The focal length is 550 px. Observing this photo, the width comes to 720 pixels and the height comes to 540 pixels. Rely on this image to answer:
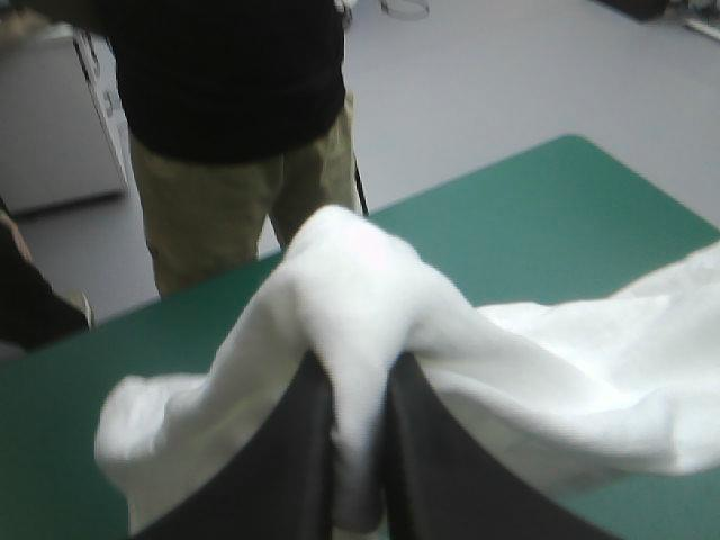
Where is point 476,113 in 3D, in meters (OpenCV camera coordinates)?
(0.473, -0.507, 2.184)

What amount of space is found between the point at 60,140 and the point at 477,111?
1.476m

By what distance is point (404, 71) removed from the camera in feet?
7.833

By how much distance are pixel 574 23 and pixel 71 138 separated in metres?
2.300

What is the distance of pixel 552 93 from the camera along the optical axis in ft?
7.494

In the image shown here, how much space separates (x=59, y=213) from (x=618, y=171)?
1.706 m

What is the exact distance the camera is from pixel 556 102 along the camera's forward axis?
7.345 ft

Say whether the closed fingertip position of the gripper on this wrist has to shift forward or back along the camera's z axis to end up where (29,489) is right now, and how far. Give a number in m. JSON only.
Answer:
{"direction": "forward", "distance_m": 0.440}

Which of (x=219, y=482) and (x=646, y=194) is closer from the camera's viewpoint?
(x=219, y=482)

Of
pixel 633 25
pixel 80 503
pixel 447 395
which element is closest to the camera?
pixel 447 395

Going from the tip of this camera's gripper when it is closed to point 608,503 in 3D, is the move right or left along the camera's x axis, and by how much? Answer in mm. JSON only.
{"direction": "right", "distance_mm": 240}

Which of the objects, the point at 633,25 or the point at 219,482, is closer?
the point at 219,482

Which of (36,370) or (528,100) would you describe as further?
(528,100)

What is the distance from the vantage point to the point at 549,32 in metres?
2.656

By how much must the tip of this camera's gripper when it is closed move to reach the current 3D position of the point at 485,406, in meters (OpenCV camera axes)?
(0.030, 0.008, 0.015)

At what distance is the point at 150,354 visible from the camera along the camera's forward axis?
0.669m

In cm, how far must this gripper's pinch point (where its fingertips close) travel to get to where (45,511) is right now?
57.2

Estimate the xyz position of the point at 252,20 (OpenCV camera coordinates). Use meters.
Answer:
(-0.112, -0.241, 0.609)

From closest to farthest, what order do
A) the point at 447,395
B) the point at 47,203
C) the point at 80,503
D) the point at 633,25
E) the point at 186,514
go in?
1. the point at 186,514
2. the point at 447,395
3. the point at 80,503
4. the point at 47,203
5. the point at 633,25

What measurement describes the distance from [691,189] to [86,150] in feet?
6.506

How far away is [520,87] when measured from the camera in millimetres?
2320

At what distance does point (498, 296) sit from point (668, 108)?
198.5 cm

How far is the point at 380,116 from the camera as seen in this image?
2.163 m

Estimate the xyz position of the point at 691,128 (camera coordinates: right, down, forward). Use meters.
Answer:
(1.270, -0.430, 2.128)

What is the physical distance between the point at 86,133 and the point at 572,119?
172.7 centimetres

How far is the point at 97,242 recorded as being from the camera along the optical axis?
69.35 inches

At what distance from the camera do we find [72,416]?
615mm
